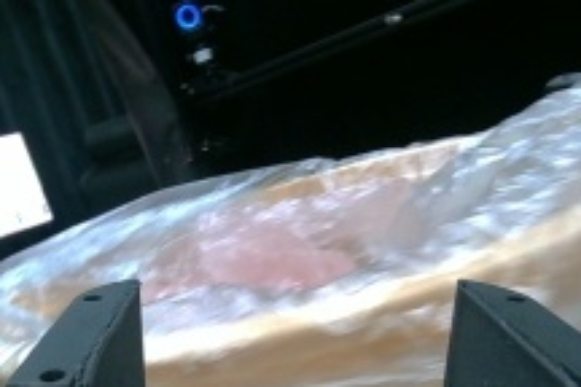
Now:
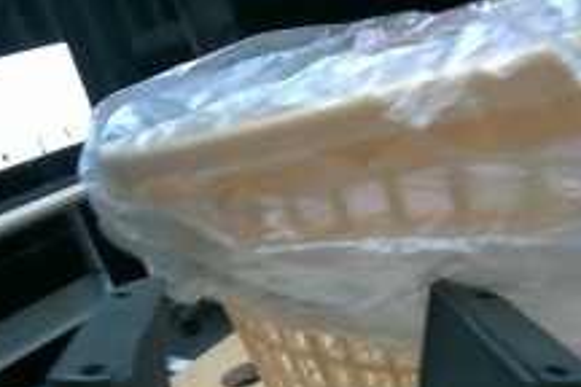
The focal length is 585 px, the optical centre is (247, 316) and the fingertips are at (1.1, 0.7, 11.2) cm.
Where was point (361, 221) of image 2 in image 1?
[152, 370]
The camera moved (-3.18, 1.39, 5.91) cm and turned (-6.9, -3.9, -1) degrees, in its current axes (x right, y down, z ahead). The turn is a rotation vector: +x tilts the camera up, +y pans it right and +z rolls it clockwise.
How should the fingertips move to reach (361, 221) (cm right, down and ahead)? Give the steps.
Match in image 1: (152, 370)
Lens distortion: small
Without the rotation = (152, 370) rotated by (6.9, 3.9, 1) degrees = (192, 298)
Shift in x = 192 - 361 = -169 px
Pixels from centre = 192 - 247 = -55 px
Depth = (focal length * move right - pixels from centre * move ahead) / shift = (585 * (-3.18) - (-55) * 5.91) / (-169) = (-1860.3 - (-325.05)) / (-169) = -1535.25 / (-169) = 9.1 cm
Right of the camera = (x - centre x) * depth / focal length = (361 - 247) * 9.1 / 585 = 1.8 cm
Down from the camera = (y - centre y) * depth / focal length = (221 - 316) * 9.1 / 585 = -1.5 cm
From the fingertips = (right, down, depth) - fingertips = (1.8, -1.5, 9.1) - (1.1, 0.7, 11.2) = (0.7, -2.2, -2.1) cm
Is that point where the fingertips would close? no
